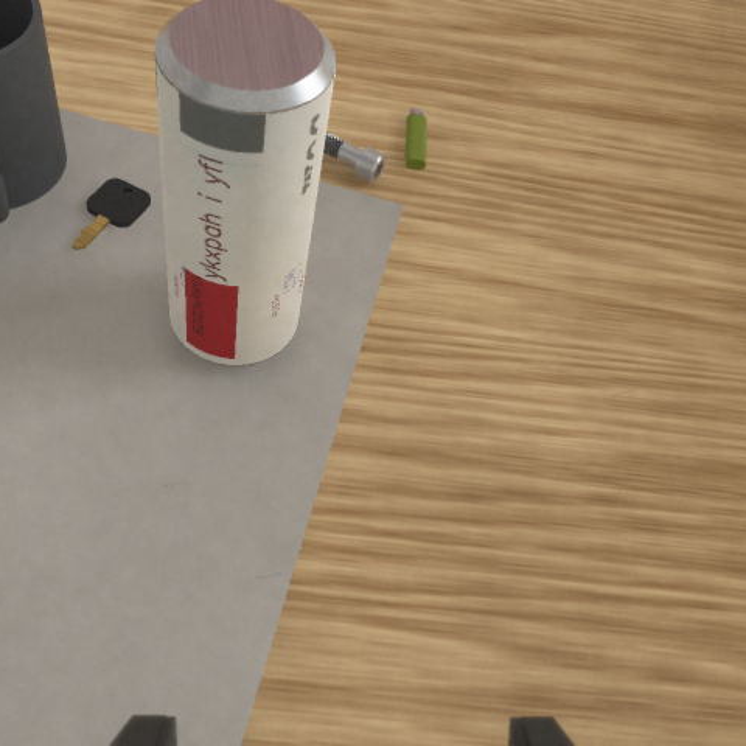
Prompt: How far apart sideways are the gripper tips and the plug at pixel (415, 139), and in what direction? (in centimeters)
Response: right 4 cm

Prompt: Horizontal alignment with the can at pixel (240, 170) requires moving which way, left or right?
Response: left

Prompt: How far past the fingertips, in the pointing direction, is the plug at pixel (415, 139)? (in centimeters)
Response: 35 cm

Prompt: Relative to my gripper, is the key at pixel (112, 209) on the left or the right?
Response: left

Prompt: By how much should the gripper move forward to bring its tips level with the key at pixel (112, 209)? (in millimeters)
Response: 288 mm

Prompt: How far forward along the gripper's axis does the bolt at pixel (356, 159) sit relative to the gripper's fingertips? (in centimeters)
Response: 32 cm

